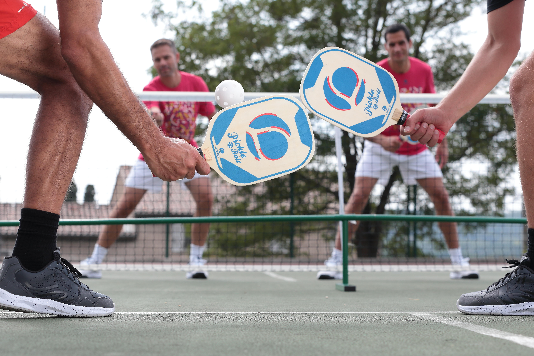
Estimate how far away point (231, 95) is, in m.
2.182
